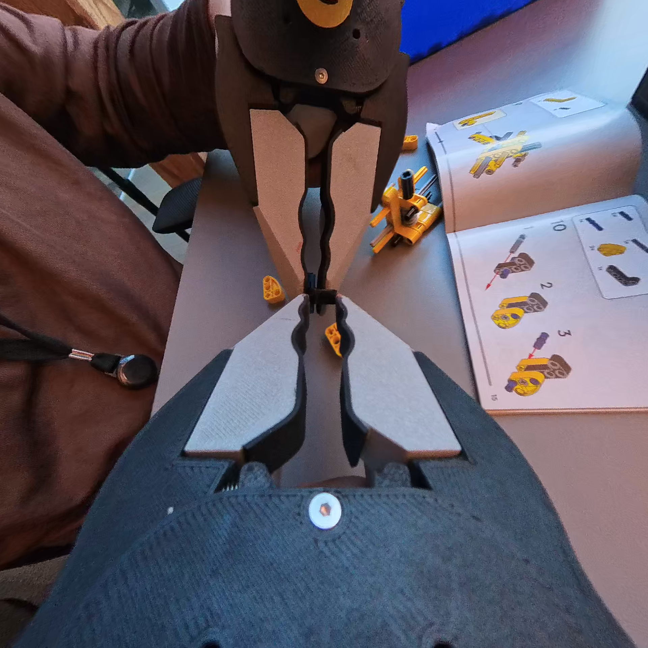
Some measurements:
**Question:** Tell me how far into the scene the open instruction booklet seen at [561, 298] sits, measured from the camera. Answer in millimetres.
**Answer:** About 150 millimetres.

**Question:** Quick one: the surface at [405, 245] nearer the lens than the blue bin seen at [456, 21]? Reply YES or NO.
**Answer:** YES

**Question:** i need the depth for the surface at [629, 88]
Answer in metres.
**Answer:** Around 0.190 metres.

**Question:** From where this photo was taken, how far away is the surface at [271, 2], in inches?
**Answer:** About 4.4 inches.

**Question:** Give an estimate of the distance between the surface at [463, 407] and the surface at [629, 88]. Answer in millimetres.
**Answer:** Best guess: 280 millimetres.

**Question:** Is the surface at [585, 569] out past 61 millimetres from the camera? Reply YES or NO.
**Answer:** YES

